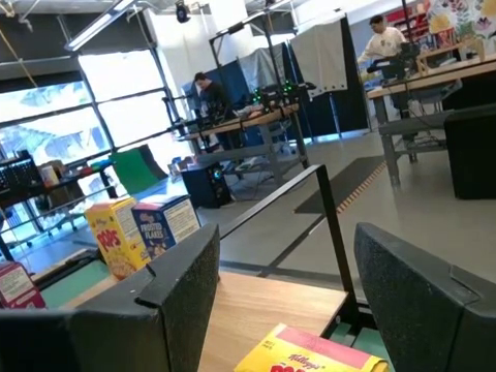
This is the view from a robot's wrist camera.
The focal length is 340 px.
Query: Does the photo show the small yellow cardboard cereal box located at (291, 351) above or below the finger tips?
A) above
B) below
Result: B) below
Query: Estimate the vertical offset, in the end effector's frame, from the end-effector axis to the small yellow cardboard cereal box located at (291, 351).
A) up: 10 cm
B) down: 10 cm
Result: B) down: 10 cm
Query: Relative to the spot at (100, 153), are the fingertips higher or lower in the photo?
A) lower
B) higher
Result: A) lower
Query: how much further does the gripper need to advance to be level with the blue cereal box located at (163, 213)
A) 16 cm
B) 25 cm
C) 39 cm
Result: B) 25 cm
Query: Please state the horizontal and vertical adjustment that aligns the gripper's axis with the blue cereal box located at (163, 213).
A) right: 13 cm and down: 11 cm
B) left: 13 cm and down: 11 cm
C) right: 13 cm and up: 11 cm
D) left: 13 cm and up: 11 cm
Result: B) left: 13 cm and down: 11 cm
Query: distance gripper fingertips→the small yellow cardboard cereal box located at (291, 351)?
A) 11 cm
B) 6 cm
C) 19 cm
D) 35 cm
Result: A) 11 cm
